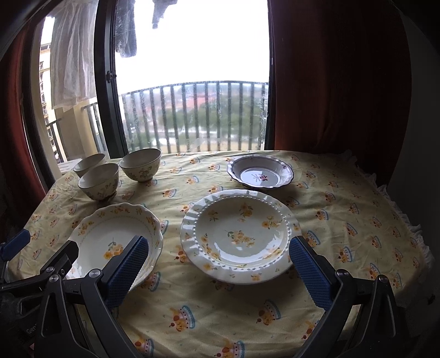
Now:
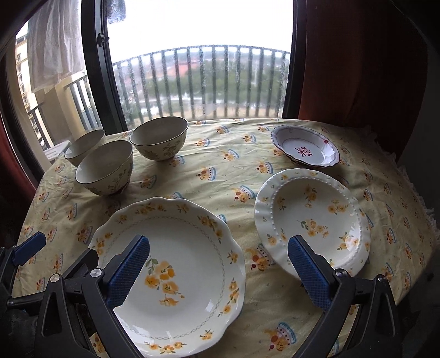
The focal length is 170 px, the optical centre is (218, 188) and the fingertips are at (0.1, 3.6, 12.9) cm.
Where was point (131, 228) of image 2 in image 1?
[106, 221]
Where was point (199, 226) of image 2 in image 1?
[146, 223]
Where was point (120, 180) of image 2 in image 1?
[106, 190]
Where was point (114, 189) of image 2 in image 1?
[102, 195]
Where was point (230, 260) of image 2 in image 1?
[155, 246]
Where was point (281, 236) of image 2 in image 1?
[200, 238]
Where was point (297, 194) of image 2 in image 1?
[232, 210]
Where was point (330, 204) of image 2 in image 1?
[265, 220]
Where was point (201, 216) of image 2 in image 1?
[148, 217]
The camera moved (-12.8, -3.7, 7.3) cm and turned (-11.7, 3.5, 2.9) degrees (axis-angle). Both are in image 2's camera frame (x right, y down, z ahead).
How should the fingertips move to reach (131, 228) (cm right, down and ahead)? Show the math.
Same point in image 1: (106, 221)
Lens distortion: too large to triangulate
Estimated depth: about 22.3 cm
Right of the camera: about -13.0 cm
Down from the camera: about 5.8 cm
From the fingertips = (right, down, depth) - fingertips = (-13.0, 5.8, 22.3) - (0.1, 3.6, 12.9) = (-13.1, 2.2, 9.4) cm
Between the fingers? no
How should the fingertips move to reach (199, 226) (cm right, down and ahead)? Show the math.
Same point in image 1: (146, 223)
Lens distortion: too large to triangulate
Estimated depth: about 22.3 cm
Right of the camera = (x - centre x) * depth / focal length = (199 - 218) * 22.3 / 170 = -2.5 cm
Down from the camera = (y - centre y) * depth / focal length = (226 - 188) * 22.3 / 170 = 5.0 cm
From the fingertips = (right, down, depth) - fingertips = (-2.5, 5.0, 22.3) - (0.1, 3.6, 12.9) = (-2.6, 1.4, 9.4) cm
Between the fingers? no
